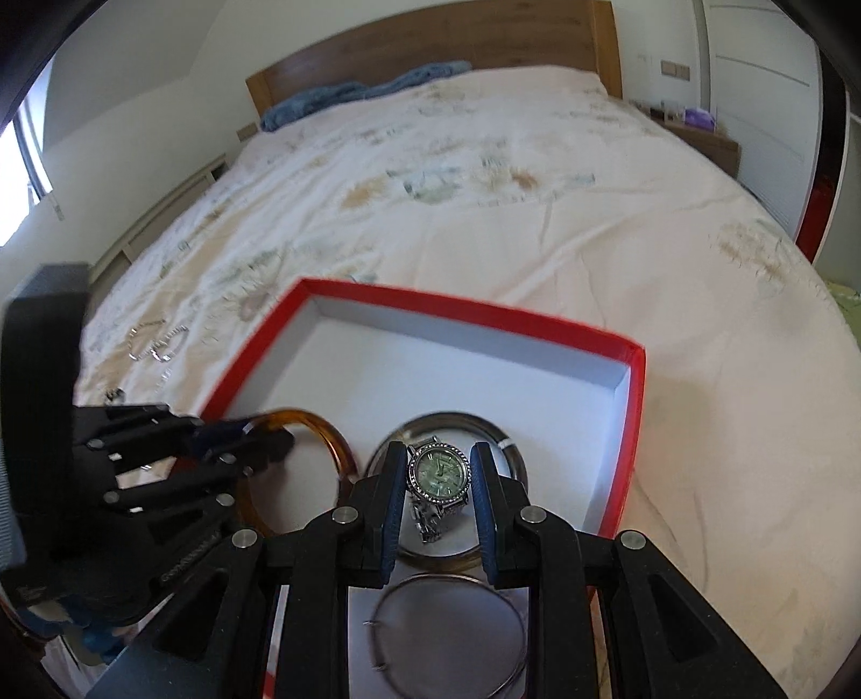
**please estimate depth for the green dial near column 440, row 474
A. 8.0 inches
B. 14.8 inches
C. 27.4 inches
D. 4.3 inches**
D.

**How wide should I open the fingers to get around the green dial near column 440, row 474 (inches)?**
0.7 inches

